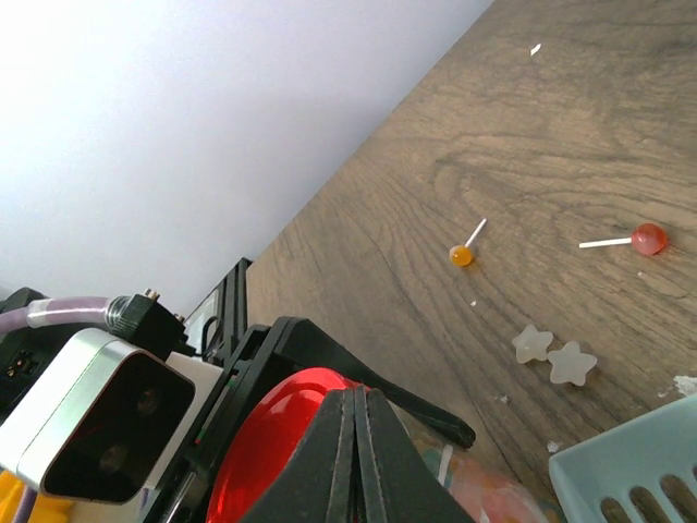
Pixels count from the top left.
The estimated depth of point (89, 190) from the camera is 60 centimetres.
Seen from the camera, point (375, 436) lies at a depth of 7 centimetres.
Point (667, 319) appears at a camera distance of 18 centimetres.
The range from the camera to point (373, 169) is 51 centimetres.
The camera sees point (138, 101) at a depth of 56 centimetres.
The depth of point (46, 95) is 53 centimetres.
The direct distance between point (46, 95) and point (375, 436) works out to 64 centimetres.
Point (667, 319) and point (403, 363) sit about 15 centimetres from each other.
